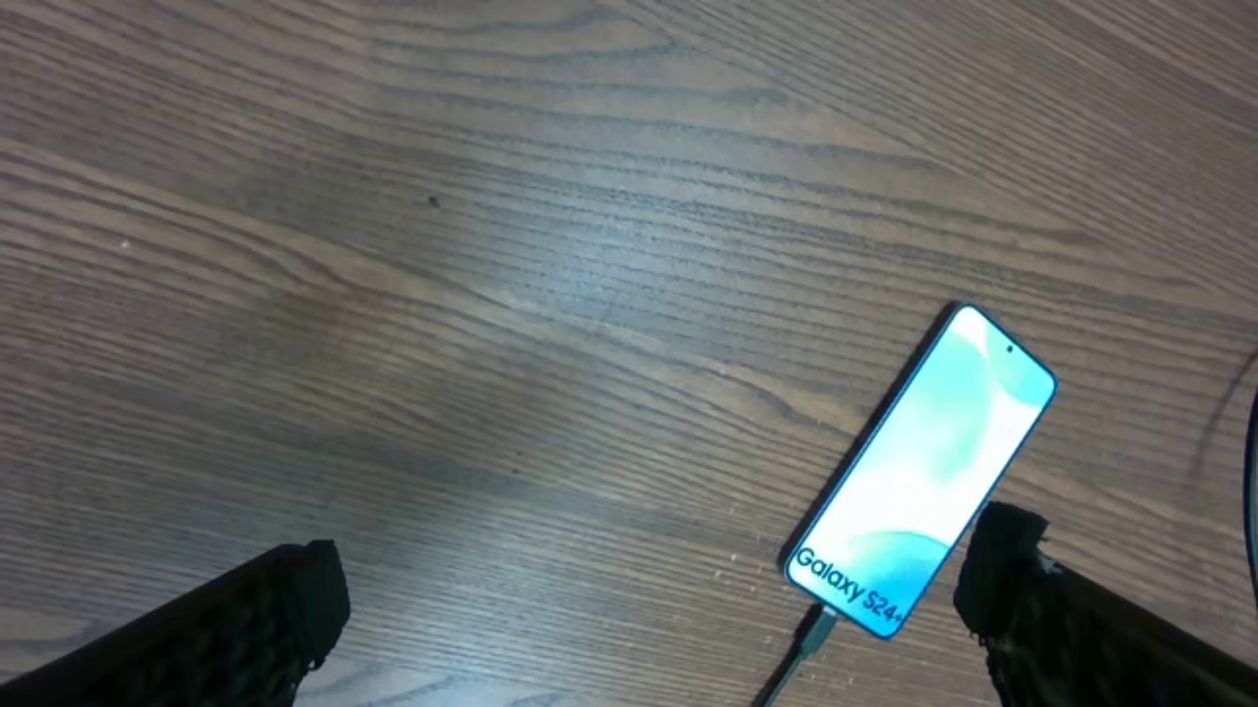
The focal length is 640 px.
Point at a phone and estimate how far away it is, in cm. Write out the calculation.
Pixel: (940, 440)
Opposite edges: (831, 605), (1010, 335)
Apparent size = √((1010 - 831)² + (605 - 335)²) = 324 px
True size ≈ 15.5 cm
Distance from the camera = focal length · true size / apparent size = 640 · 15.5 / 324 = 30.6 cm
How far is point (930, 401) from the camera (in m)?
0.300
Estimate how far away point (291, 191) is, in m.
0.233
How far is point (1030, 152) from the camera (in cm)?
30.7
